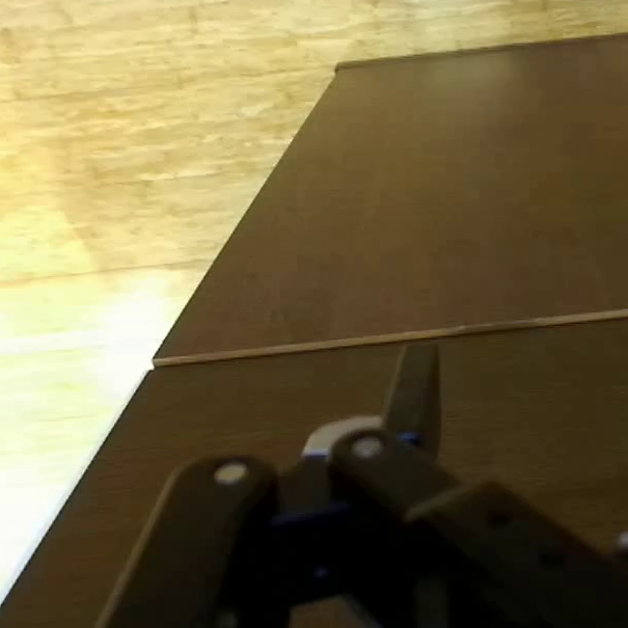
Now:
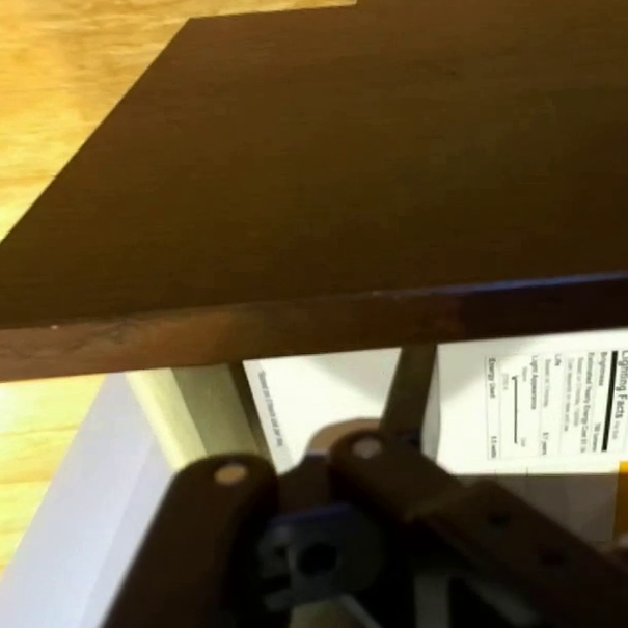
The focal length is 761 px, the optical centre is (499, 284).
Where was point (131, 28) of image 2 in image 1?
[115, 133]
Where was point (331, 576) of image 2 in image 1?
on the gripper
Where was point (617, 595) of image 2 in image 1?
on the gripper
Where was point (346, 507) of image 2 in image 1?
on the gripper
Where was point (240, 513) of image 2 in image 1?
on the gripper
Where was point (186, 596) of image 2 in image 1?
on the gripper
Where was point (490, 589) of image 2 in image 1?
on the gripper
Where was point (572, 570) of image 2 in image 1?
on the gripper
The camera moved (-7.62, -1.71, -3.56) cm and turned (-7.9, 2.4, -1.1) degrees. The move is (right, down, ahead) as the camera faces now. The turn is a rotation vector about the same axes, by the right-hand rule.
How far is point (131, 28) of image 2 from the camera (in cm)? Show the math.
Same point in image 1: (115, 133)
Lens distortion: small
Without the rotation = (115, 133) rotated by (7.9, -2.4, 1.1) degrees = (62, 7)
Parallax in x = 62 − 131 = -69 px
Pixels from centre = 62 − 499 = -437 px
Depth = (focal length × move right − pixels from centre × move ahead) / parallax = (761 × (-7.62) − (-437) × (-3.56)) / (-69) = (-5798.82 − 1555.72) / (-69) = -7354.54 / (-69) = 106.6 cm
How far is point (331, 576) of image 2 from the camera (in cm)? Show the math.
Same point in image 1: it moves with the camera, so can't triangulate
Depth by eye ≈ 11.6 cm
